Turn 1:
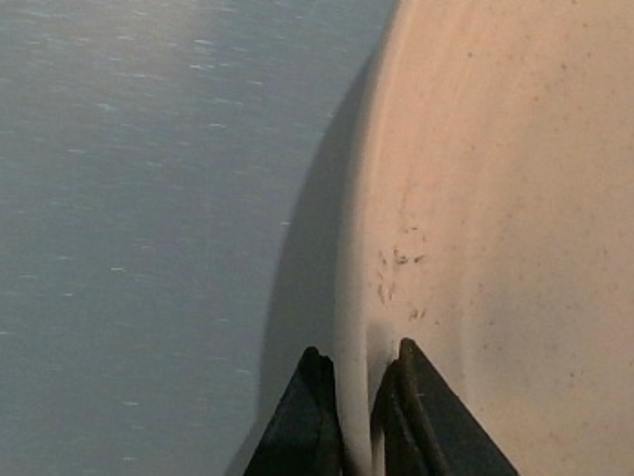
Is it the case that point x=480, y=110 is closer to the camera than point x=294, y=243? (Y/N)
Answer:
Y
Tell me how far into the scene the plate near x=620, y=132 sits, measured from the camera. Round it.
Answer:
around 12 centimetres
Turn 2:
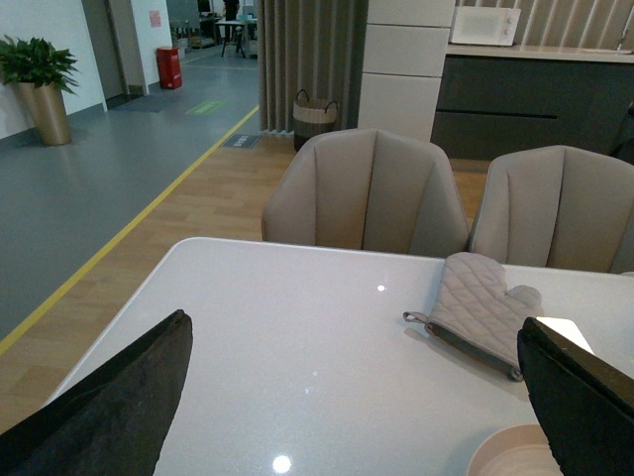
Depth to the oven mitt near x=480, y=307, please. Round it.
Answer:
around 61 centimetres
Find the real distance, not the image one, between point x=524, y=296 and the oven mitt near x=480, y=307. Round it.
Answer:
around 9 centimetres
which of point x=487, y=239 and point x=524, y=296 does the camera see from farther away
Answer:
point x=487, y=239
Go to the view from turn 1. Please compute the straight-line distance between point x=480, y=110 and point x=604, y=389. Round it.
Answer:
around 5 centimetres
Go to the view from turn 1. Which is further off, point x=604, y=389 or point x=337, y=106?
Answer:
point x=337, y=106
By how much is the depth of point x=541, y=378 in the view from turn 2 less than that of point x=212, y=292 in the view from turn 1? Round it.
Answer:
4 centimetres
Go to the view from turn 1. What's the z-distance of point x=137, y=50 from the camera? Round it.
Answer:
around 13 centimetres
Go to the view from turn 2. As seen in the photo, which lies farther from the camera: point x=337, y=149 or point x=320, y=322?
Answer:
point x=337, y=149
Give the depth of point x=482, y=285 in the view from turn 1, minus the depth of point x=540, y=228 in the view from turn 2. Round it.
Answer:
-75 centimetres
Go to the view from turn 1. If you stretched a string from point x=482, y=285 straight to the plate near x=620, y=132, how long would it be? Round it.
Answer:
around 4 centimetres
